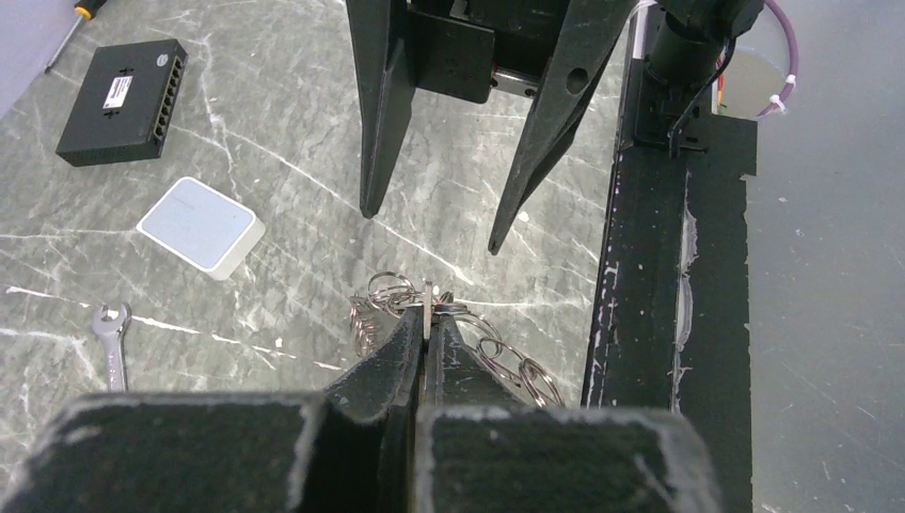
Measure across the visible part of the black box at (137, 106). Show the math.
Actual size ~ 11.1 cm
Opposite edges: (80, 90), (171, 116)
Size in the image = sqrt((171 - 80)**2 + (116 - 90)**2) = 95 px
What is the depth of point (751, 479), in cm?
31.8
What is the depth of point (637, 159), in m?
0.439
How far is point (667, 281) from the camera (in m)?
0.385
